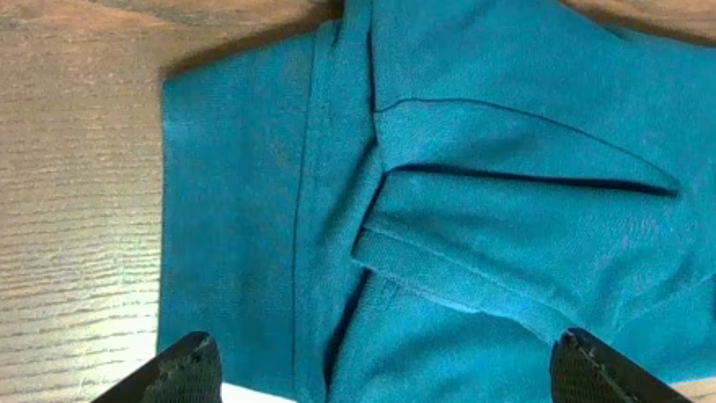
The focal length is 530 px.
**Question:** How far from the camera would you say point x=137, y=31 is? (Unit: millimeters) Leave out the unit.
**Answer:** 239

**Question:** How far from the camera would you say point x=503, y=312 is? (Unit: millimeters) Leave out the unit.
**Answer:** 282

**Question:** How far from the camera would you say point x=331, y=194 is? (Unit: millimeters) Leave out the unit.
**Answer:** 261

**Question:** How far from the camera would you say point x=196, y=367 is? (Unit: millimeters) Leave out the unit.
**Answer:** 89

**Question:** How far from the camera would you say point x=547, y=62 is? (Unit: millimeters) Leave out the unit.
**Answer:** 268

